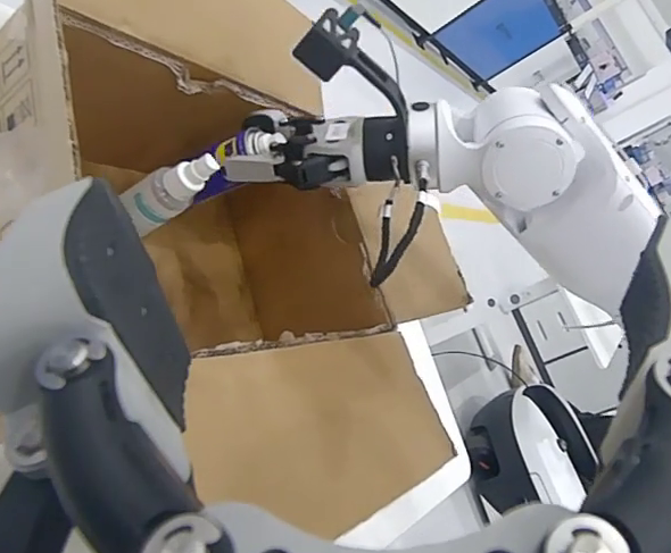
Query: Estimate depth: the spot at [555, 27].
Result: Approximately 4.33 m
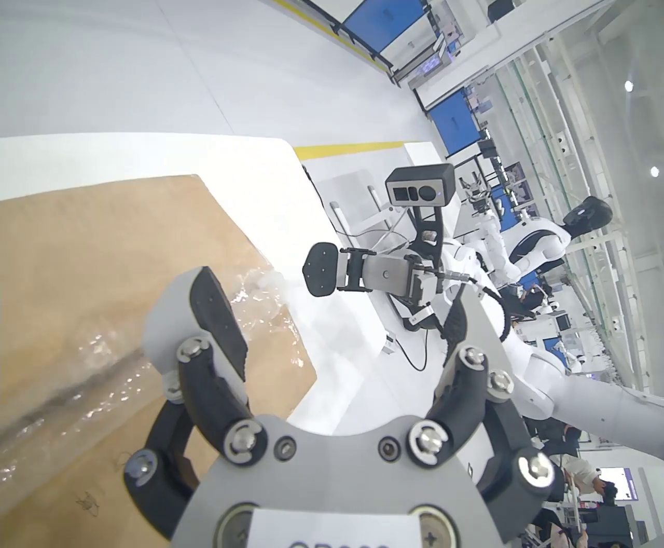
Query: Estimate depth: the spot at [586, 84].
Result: Approximately 4.16 m
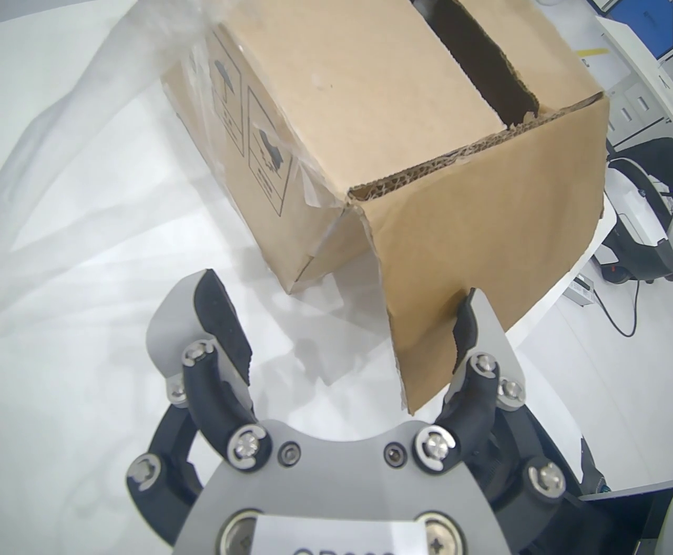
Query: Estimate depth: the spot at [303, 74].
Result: Approximately 0.09 m
